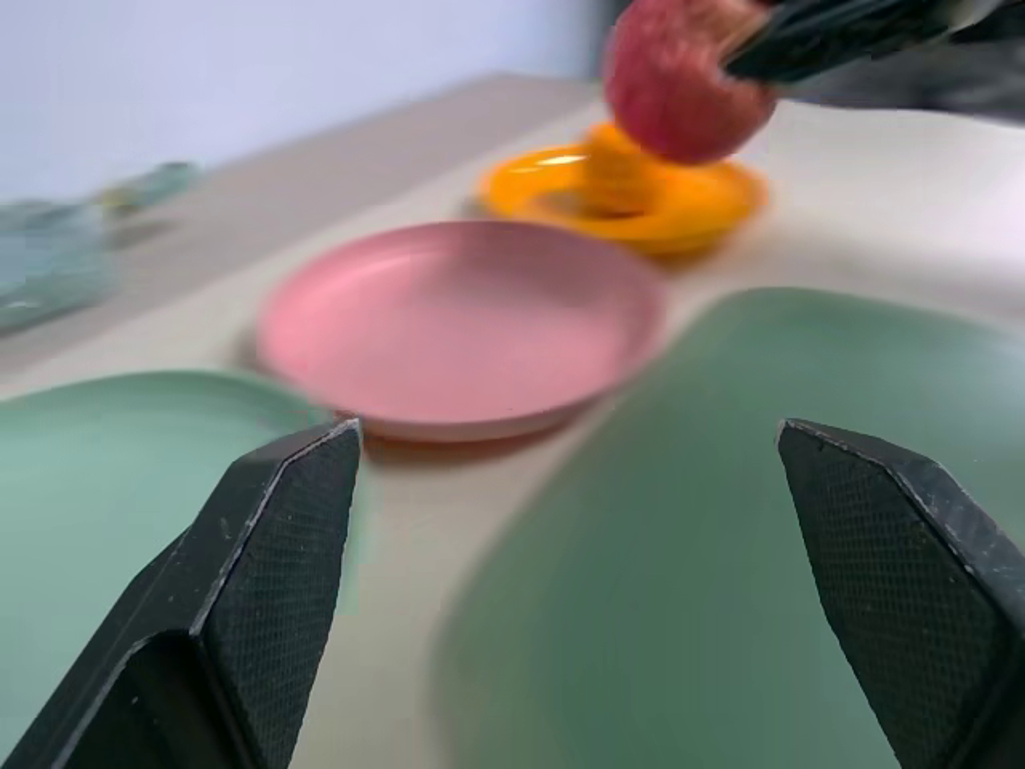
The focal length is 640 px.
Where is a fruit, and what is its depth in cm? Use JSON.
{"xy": [670, 95], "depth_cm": 25.3}
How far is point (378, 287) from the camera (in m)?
0.35
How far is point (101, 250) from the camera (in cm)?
37.9
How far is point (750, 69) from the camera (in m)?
0.24
